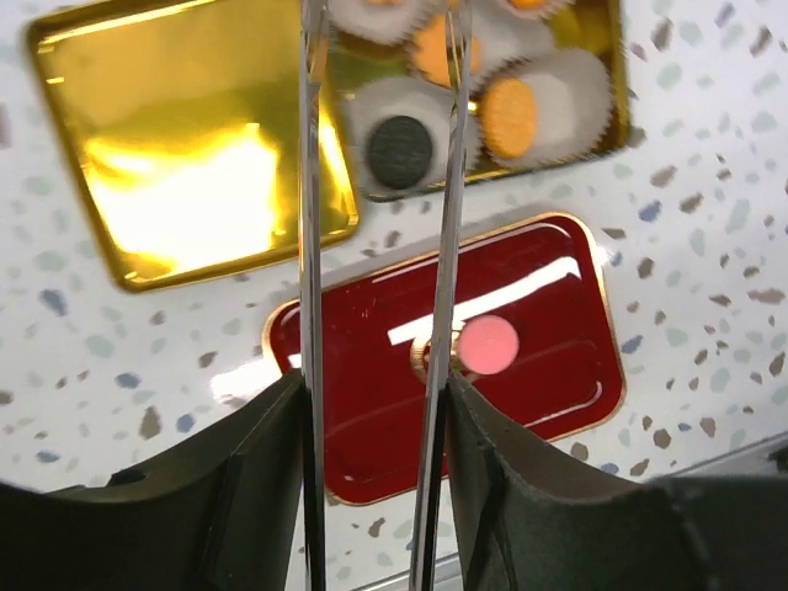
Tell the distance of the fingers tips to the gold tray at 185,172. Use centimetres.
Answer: 24.7cm
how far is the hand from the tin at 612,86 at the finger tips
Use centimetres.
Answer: 26.1cm
